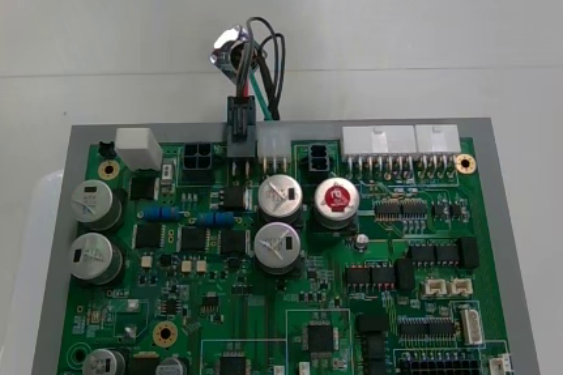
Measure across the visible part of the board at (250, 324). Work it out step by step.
True size ≈ 17.3 cm
Edges: (64, 324), (504, 325)
Size in pixels = √((504 - 64)² + (325 - 324)²) = 440 px
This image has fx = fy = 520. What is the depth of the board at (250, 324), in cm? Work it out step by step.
Distance = focal length · true size / size in pixels = 520 · 17.3 / 440 = 20.4 cm
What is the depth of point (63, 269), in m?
0.211
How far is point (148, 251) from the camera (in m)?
0.214
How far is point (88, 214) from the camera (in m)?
0.204
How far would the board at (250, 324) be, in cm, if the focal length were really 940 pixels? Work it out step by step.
Distance = focal length · true size / size in pixels = 940 · 17.3 / 440 = 37.0 cm
